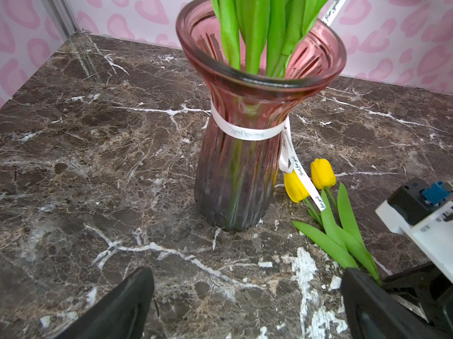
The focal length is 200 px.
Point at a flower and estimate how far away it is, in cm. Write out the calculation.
Pixel: (323, 176)
Edges: (317, 159), (326, 186)
Size in the image = sqrt((326 - 317)^2 + (186 - 159)^2) = 28 px
Real size: about 4.2 cm
Distance = focal length * real size / size in the image = 200 * 4.2 / 28 = 30.0 cm
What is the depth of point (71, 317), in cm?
20.0
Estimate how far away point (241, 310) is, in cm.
22.4
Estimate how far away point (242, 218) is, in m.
0.225
